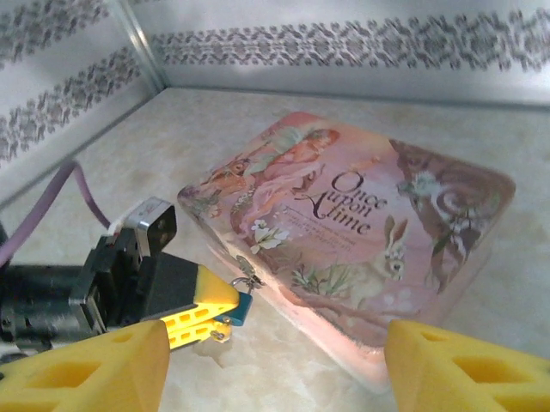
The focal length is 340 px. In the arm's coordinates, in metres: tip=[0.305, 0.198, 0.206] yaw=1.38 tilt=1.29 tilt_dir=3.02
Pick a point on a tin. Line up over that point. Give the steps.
Tin: at (362, 232)
Where the gripper would land: below the picture
Offset right in the picture ≈ 0.040 m
Offset up in the picture ≈ 0.128 m
Picture right, in the arm's axes = (cos(yaw), sin(yaw)) = (cos(1.38), sin(1.38)) = (0.190, 0.982)
Picture up, in the arm's axes = (-sin(yaw), cos(yaw)) = (-0.982, 0.190)
Move = offset right × picture right + offset up × picture up = 0.040 × (0.190, 0.982) + 0.128 × (-0.982, 0.190) = (-0.118, 0.064) m
New position = tip + move = (0.305, 0.198) + (-0.118, 0.064) = (0.187, 0.262) m
Length of the move = √((-0.118)² + 0.064²) = 0.134 m
Lined up before the move (within 0.02 m)? 0.134 ≥ 0.02, so no
